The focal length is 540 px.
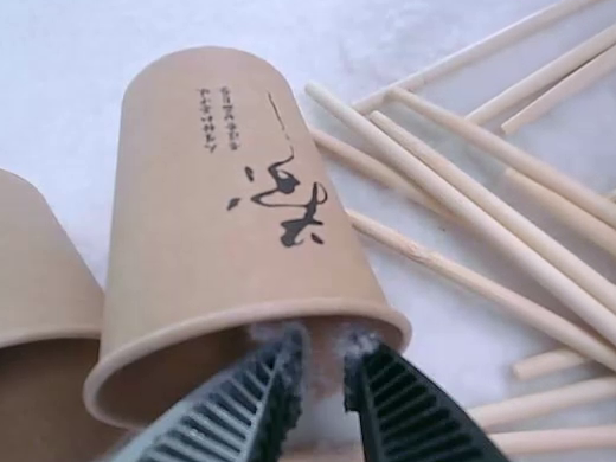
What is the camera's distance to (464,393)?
135mm

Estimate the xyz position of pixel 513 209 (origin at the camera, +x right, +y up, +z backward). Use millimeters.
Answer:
(54, 6, -140)

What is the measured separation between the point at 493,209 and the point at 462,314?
28 millimetres

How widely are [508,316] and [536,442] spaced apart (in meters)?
0.030

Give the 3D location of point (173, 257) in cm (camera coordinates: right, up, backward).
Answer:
(-2.5, -0.5, -10.0)

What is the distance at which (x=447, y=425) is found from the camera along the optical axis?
8.7cm

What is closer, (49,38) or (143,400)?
(143,400)

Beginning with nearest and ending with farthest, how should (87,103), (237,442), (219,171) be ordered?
(237,442) → (219,171) → (87,103)

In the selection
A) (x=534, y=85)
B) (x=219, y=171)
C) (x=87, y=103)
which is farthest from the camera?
(x=87, y=103)

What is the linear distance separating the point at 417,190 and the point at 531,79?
0.042 meters

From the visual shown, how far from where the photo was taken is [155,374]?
0.124m

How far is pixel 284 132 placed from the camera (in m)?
0.125

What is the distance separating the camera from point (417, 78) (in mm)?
156

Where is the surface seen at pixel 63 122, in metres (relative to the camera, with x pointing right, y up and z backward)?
(-0.087, 0.039, -0.196)

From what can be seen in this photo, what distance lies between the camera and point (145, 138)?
12.4 centimetres

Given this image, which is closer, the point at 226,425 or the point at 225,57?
the point at 226,425

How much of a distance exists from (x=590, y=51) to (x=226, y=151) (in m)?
0.101

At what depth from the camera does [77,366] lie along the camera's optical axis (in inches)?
6.37

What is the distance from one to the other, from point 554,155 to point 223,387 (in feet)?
0.337

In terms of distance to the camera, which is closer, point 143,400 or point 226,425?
point 226,425

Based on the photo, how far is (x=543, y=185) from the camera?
0.448 feet

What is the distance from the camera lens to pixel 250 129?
0.397 ft
